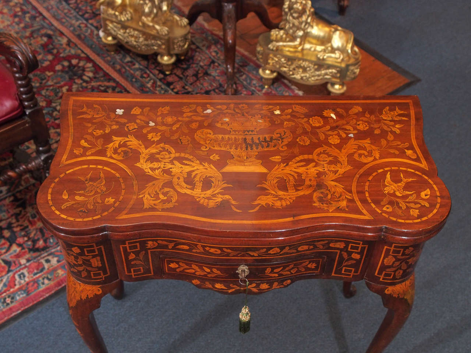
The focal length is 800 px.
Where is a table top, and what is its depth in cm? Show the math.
Pixel: (244, 166)
Edges: (52, 166), (436, 171)
Size in pixels = sqrt((436 - 52)^2 + (171 - 166)^2) = 384 px
Physical size: about 78.6 cm
Depth = focal length * physical size / size in pixels = 800 * 78.6 / 384 = 163.7 cm
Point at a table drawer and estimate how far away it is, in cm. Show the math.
Pixel: (231, 277)
Edges: (163, 274), (323, 273)
Size in pixels = sqrt((323 - 163)^2 + (274 - 273)^2) = 160 px
Physical size: about 32.7 cm
Depth = focal length * physical size / size in pixels = 800 * 32.7 / 160 = 163.5 cm
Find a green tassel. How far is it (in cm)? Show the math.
Pixel: (245, 316)
Edges: (243, 334), (247, 280)
Size in pixels = sqrt((247 - 243)^2 + (334 - 280)^2) = 54 px
Physical size: about 11.3 cm
Depth = focal length * physical size / size in pixels = 800 * 11.3 / 54 = 167.4 cm
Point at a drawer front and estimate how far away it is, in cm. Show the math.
Pixel: (234, 256)
Edges: (117, 258), (366, 258)
Size in pixels = 366 - 117 = 249 px
Physical size: about 49.9 cm
Depth = focal length * physical size / size in pixels = 800 * 49.9 / 249 = 160.3 cm
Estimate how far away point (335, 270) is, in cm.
163.1
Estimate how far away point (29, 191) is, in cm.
222.5
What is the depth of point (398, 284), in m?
1.628
